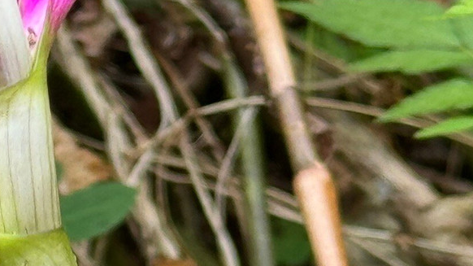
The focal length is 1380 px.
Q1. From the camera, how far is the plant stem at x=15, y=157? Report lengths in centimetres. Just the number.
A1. 20.6

